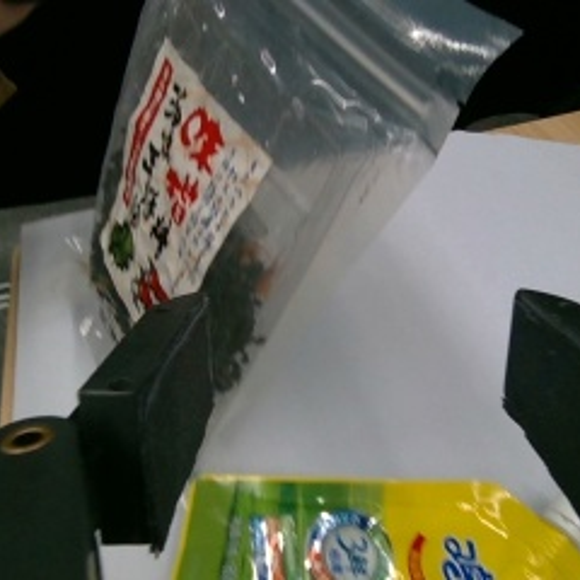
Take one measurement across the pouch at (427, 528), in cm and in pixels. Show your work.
Physical span ~ 17.4 cm
Opposite edges: (187, 528), (559, 528)
Span in the image = 559 - 187 = 372 px
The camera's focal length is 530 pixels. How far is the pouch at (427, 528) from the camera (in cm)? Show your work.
Depth = focal length * physical span / span in the image = 530 * 17.4 / 372 = 24.8 cm
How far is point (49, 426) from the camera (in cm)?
6.5
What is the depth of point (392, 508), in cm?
25.8
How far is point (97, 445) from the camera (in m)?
0.07
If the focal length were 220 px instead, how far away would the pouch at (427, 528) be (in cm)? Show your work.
Depth = focal length * physical span / span in the image = 220 * 17.4 / 372 = 10.3 cm
